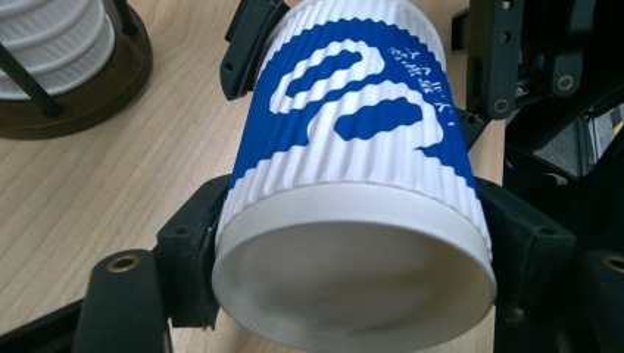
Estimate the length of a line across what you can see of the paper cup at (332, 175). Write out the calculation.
Real size ~ 4.9 cm
Edges: (233, 175), (471, 175)
Size in pixels = 471 - 233 = 238 px
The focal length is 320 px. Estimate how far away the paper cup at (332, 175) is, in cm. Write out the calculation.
Depth = focal length * real size / size in pixels = 320 * 4.9 / 238 = 6.6 cm
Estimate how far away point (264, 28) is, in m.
0.106
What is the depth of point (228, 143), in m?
0.179
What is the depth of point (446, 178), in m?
0.058
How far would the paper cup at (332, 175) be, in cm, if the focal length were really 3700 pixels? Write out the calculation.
Depth = focal length * real size / size in pixels = 3700 * 4.9 / 238 = 76.2 cm
